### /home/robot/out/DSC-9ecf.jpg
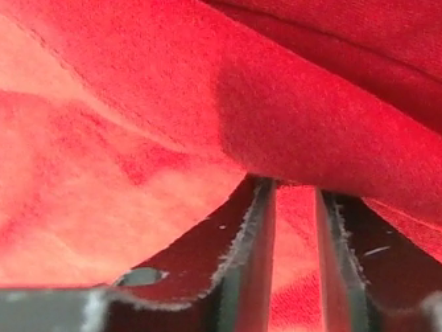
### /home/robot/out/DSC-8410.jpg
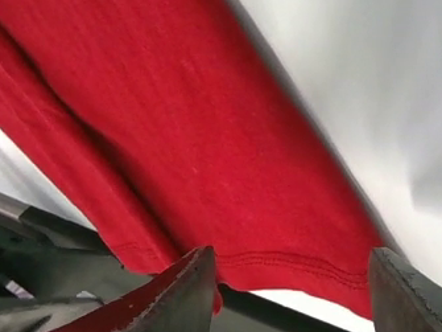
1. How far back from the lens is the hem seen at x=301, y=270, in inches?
8.5
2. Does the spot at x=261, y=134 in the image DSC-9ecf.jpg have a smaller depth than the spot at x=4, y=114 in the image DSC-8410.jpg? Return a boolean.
True
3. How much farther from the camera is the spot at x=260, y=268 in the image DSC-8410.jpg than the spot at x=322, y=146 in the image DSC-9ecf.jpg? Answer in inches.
4.6
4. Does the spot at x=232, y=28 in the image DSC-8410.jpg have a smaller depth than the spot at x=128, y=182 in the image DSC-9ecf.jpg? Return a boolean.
True
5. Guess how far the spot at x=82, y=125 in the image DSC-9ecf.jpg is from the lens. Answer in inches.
7.5
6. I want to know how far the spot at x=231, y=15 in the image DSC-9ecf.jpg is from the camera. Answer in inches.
5.7
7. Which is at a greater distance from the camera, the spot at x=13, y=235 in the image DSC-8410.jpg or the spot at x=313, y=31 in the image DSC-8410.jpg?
spot at x=13, y=235 in the image DSC-8410.jpg
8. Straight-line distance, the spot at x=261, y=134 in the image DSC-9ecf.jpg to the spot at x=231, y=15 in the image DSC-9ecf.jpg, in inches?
1.5
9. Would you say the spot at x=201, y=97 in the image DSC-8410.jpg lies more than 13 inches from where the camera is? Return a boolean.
False
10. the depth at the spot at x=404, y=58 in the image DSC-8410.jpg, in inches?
5.0
